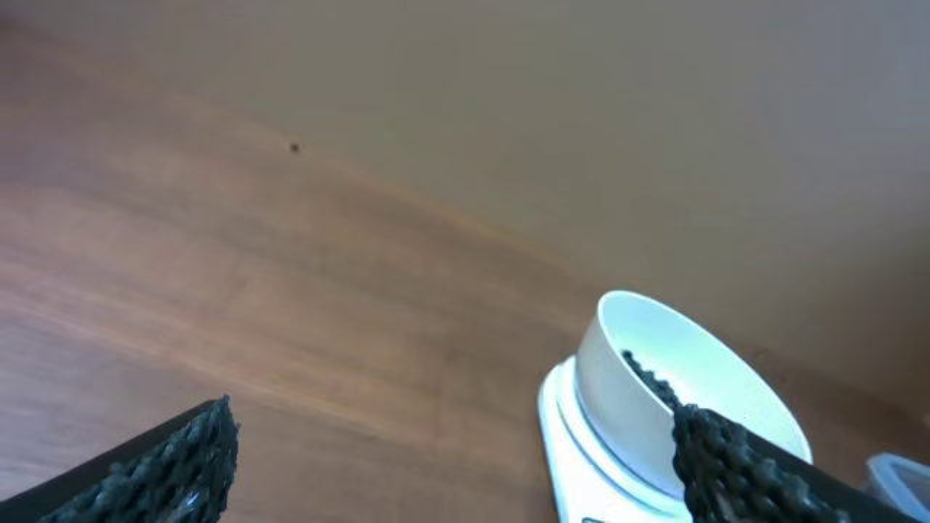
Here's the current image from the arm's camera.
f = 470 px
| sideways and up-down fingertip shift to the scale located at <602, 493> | Right by 88 mm and down by 196 mm |
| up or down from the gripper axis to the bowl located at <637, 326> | Down |
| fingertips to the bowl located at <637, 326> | 341 mm |
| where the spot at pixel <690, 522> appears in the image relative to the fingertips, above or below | Below |
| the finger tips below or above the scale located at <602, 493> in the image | Above |
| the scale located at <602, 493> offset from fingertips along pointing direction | 137 mm |
